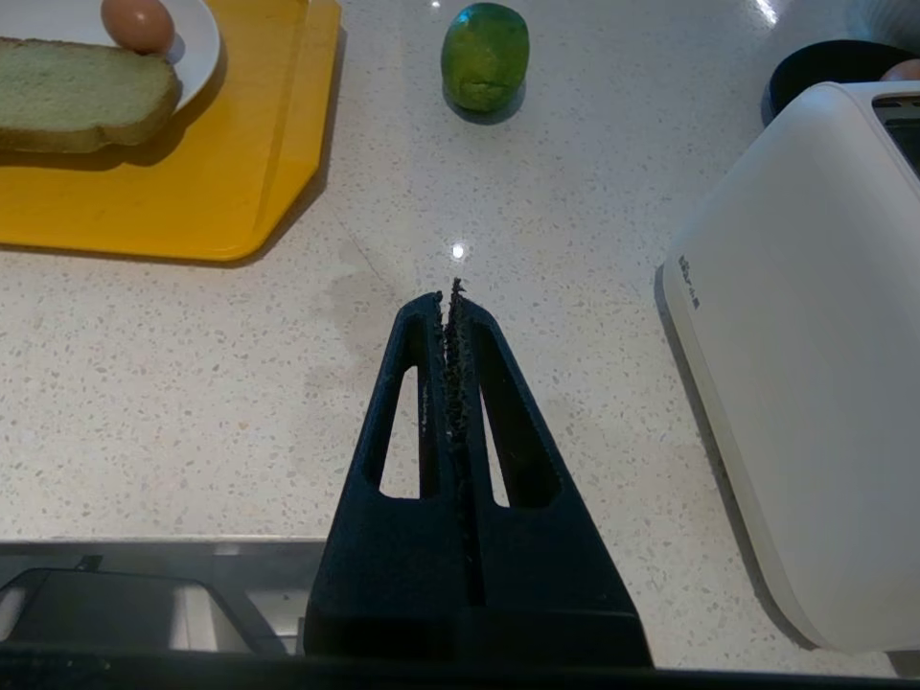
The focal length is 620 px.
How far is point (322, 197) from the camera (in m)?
0.415
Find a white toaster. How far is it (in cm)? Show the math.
Pixel: (840, 334)
Edges: (828, 80), (828, 647)
Span in the image = 647 - 80 = 567 px
Real span ~ 24.7 cm
Distance from the camera = focal length * real span / span in the image = 620 * 24.7 / 567 = 27.0 cm
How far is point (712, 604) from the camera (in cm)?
31.1
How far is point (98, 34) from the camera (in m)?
0.464
